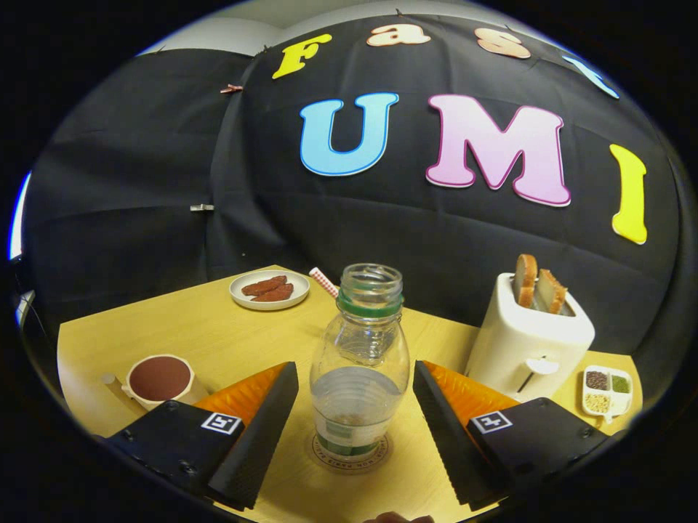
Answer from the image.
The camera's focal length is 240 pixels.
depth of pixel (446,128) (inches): 18
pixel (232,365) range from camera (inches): 12
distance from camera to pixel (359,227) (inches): 25
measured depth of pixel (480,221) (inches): 19
